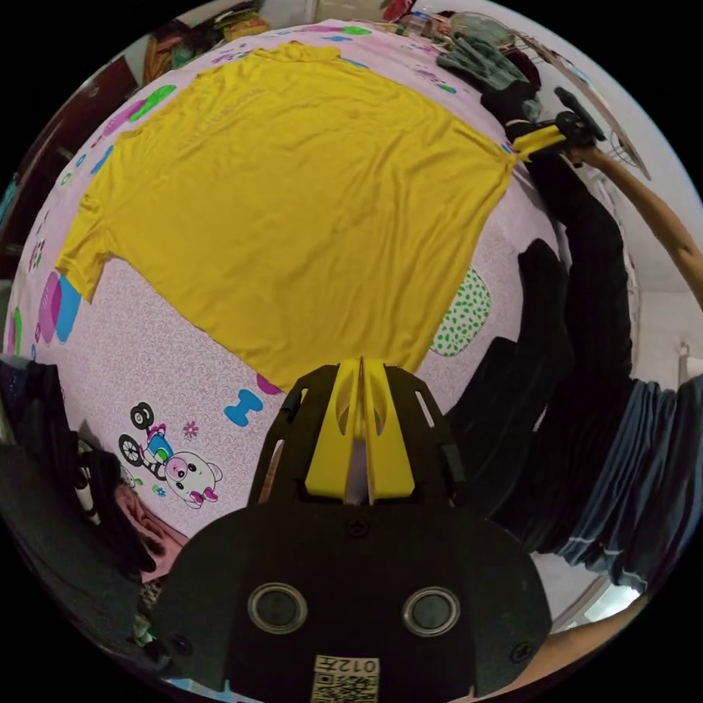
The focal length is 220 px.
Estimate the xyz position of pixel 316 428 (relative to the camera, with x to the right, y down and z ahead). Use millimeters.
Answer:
(-14, 29, 80)

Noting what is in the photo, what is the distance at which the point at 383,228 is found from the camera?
0.22 metres

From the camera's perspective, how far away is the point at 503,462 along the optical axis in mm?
157

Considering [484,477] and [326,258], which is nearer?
[484,477]

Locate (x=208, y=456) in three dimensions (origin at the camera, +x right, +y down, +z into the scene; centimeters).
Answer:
(-17.3, 12.4, 20.8)

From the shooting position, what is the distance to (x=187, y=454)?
20.3 centimetres

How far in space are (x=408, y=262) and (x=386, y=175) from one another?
0.394ft

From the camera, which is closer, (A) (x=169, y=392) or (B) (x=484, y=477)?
(B) (x=484, y=477)

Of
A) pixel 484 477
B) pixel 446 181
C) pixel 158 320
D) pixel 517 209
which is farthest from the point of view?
pixel 517 209

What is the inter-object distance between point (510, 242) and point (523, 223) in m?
0.08

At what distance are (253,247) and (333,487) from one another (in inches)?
8.95

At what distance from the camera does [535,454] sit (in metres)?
0.14

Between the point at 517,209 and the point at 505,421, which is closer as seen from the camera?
the point at 505,421

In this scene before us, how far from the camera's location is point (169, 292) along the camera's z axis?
0.19 metres

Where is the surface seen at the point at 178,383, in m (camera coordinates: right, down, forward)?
(-0.195, 0.033, 0.196)

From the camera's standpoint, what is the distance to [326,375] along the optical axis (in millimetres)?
107

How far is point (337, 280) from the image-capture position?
21.8 cm

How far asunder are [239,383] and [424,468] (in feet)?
0.67

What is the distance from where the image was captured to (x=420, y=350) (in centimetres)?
24.0

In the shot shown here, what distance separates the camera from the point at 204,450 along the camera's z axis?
0.21 m

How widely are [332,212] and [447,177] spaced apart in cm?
18.3

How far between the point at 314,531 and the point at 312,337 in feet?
0.61

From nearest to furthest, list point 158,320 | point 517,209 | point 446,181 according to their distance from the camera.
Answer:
1. point 158,320
2. point 446,181
3. point 517,209
